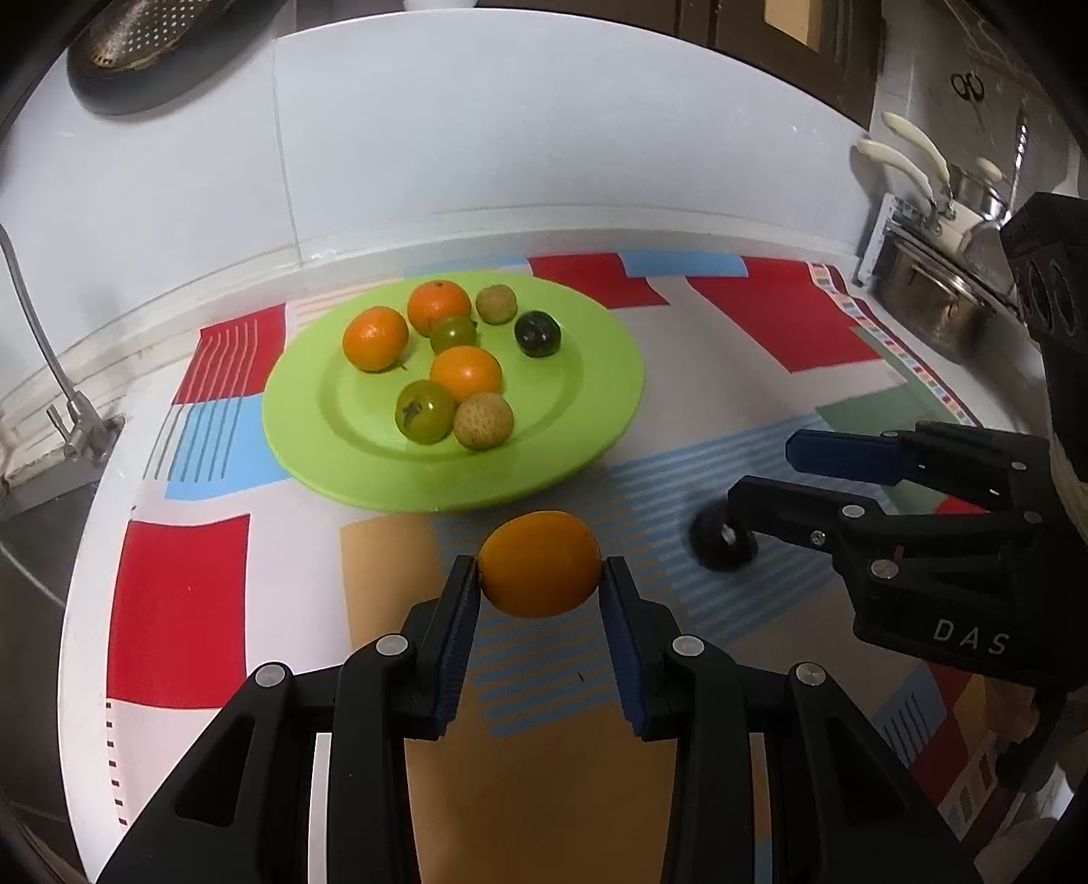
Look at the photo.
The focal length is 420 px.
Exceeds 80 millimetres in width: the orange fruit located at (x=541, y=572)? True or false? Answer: false
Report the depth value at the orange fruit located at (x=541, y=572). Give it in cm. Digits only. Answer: 10.4
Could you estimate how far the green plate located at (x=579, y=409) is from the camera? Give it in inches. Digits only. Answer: 8.1
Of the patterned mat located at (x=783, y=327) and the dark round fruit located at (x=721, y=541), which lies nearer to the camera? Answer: dark round fruit
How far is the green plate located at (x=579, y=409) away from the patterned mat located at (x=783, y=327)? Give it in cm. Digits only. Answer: 24.1
